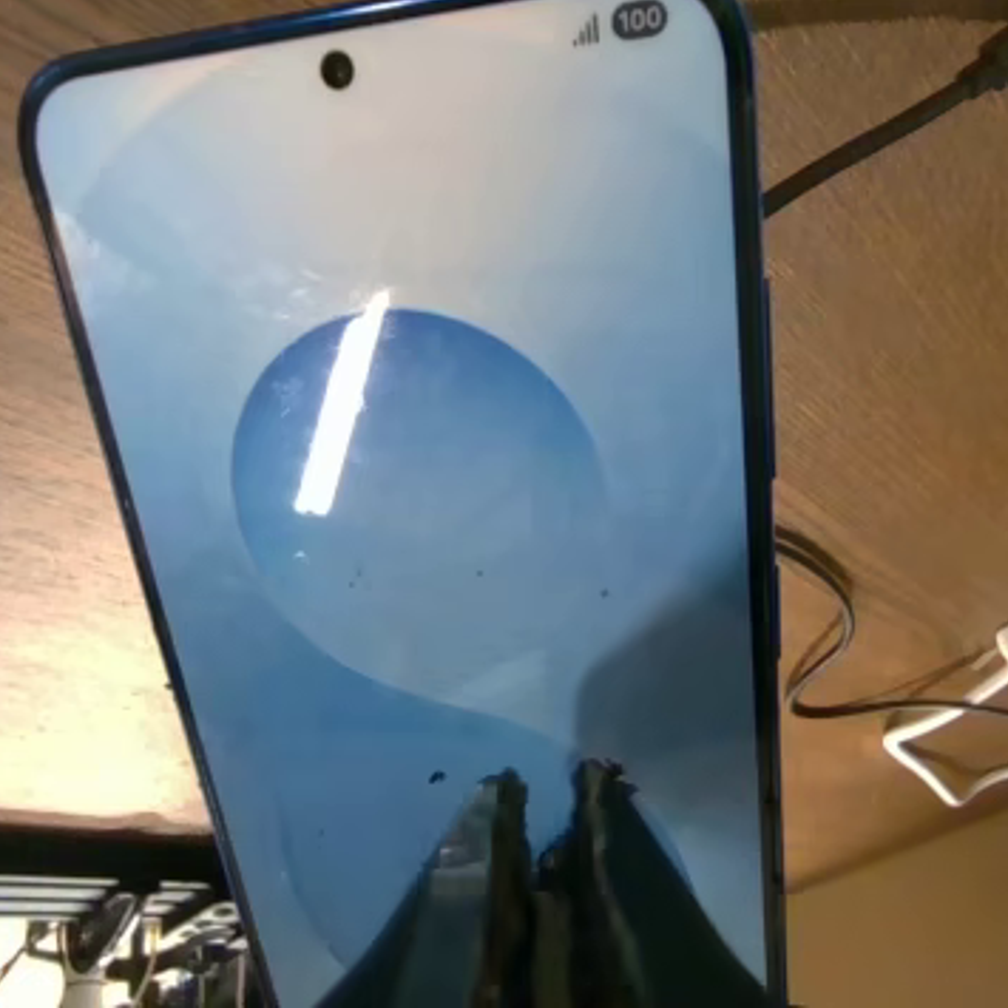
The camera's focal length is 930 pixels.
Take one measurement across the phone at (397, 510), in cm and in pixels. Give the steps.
True span ≈ 7.0 cm
Edge pixels: (129, 526), (767, 488)
Span in the image = √((767 - 129)² + (526 - 488)²) = 639 px
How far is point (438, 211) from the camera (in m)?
0.085
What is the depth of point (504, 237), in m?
0.086
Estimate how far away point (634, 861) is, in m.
0.073
